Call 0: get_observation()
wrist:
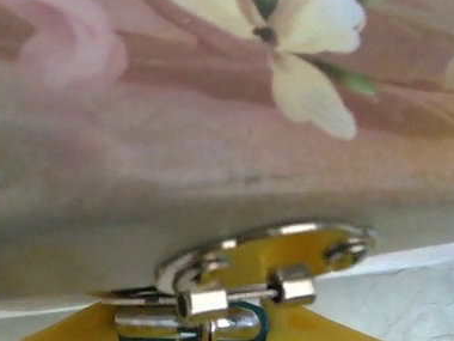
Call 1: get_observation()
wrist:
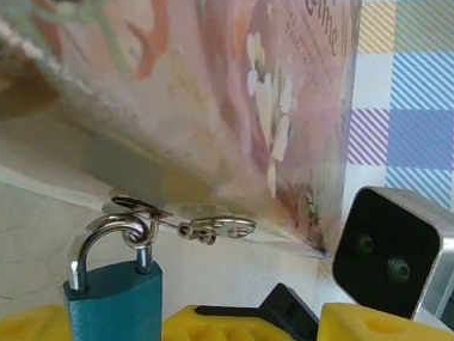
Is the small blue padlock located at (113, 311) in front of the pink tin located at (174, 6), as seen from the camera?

nope

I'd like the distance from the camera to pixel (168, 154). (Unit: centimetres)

7

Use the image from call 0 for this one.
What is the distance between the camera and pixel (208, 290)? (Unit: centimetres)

6

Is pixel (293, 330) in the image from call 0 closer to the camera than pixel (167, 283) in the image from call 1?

yep

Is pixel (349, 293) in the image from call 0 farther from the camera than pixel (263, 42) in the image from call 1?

yep

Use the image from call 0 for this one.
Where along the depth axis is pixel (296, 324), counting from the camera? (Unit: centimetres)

8

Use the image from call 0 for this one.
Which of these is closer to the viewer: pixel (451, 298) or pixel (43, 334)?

pixel (43, 334)

